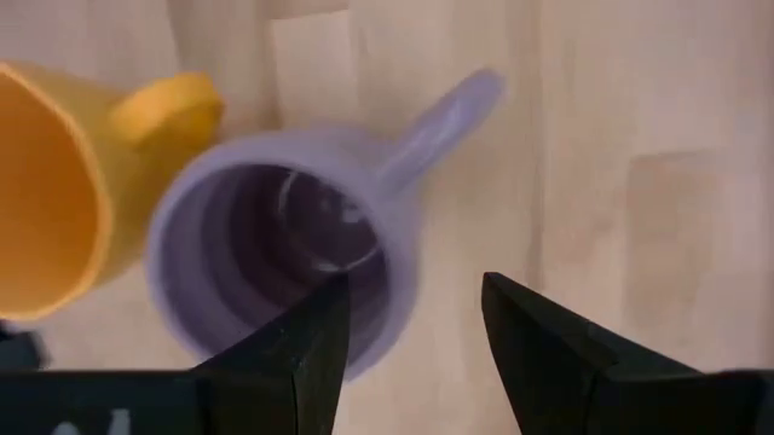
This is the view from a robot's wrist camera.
If the robot picked up the yellow-orange mug at (x=98, y=144), which horizontal direction would it need to carry it to reach the purple ribbed mug at (x=286, y=212)? right
For moving the yellow-orange mug at (x=98, y=144) to the purple ribbed mug at (x=286, y=212), state the direction in the image: up or down. down
From the camera's point of view, does the purple ribbed mug at (x=286, y=212) need to move closer or farther to get to the yellow-orange mug at (x=98, y=144)? closer
